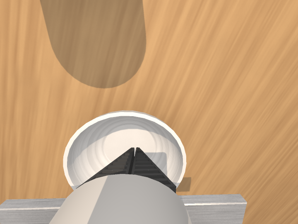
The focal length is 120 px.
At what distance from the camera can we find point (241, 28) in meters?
0.111

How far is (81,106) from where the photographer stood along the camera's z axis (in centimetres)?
12.2

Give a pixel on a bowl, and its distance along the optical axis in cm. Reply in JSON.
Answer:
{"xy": [119, 139], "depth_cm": 13.2}

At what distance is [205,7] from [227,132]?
12.8 cm

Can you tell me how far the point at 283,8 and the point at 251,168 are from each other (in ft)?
0.584

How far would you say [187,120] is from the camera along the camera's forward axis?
0.445 ft

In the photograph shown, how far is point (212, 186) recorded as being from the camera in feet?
0.560

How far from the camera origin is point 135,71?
11.5 cm

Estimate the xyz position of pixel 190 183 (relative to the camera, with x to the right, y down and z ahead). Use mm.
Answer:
(56, 97, 166)

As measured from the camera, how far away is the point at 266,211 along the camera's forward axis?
0.645ft

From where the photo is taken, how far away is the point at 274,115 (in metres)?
0.143

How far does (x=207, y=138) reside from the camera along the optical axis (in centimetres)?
14.5

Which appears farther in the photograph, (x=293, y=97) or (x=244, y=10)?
(x=293, y=97)

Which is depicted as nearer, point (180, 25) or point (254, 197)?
point (180, 25)

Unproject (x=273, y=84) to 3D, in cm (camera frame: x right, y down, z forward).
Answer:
(13.2, -3.0, 13.0)

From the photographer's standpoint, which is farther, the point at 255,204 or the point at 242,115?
the point at 255,204

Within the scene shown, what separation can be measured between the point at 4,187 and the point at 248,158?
0.300 metres

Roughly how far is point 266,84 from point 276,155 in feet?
0.330
